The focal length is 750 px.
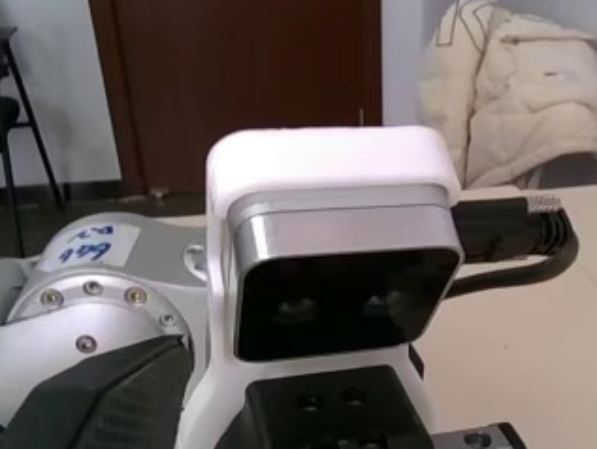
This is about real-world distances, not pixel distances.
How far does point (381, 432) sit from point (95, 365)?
82 mm

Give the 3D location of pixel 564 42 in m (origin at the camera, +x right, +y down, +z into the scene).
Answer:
(0.460, -0.315, 1.273)

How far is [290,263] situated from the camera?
0.130 metres

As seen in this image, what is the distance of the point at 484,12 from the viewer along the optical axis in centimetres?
140.0

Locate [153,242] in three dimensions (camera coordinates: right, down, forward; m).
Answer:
(-0.044, 0.006, 0.238)

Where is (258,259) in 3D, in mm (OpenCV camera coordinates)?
(-6, 6, 129)

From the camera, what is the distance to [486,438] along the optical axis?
0.537 ft

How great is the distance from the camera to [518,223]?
0.166m

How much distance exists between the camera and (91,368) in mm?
85

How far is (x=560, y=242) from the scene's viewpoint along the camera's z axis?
170 millimetres

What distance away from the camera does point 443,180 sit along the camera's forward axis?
0.140 meters

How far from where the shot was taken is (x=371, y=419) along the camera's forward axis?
15.6 centimetres

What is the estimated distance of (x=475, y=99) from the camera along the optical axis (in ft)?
4.432
